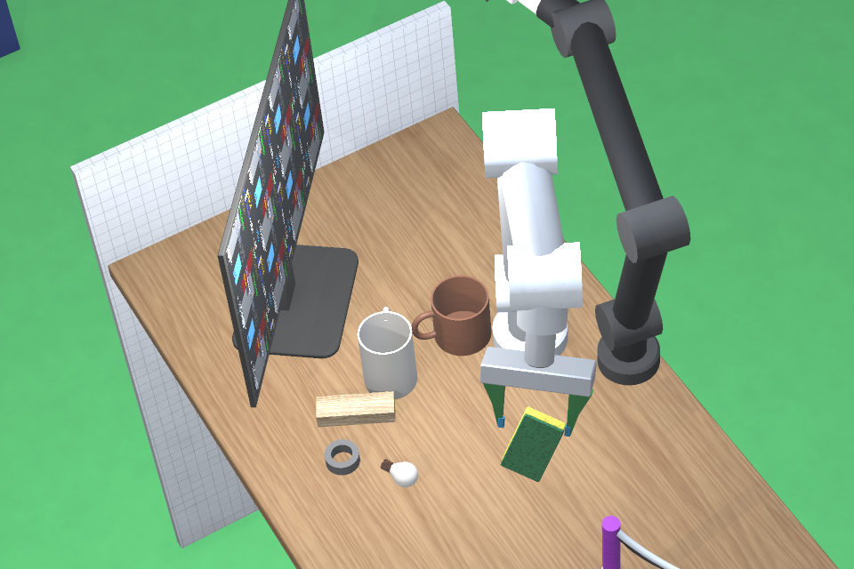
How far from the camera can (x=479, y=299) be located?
337.7 centimetres

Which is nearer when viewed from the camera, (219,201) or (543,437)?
(543,437)

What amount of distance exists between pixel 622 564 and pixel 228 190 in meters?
0.932

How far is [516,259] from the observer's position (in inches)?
112.55

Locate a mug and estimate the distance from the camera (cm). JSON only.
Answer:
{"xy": [387, 353], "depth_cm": 323.4}

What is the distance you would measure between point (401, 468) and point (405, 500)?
0.156ft

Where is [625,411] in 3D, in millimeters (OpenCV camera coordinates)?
(298, 190, 3277)

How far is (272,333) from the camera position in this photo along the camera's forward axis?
10.769 ft

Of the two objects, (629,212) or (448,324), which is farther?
(448,324)

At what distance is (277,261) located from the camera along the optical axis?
328.2 centimetres

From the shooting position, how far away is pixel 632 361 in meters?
3.290

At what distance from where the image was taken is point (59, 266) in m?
4.647

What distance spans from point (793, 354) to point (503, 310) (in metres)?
1.270

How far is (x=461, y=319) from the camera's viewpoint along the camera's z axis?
129.87 inches

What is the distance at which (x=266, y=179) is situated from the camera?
3.166 meters

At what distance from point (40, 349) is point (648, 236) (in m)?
1.914

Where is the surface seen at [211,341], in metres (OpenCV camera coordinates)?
(-0.337, 0.090, 3.417)

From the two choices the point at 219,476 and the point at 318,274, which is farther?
the point at 219,476
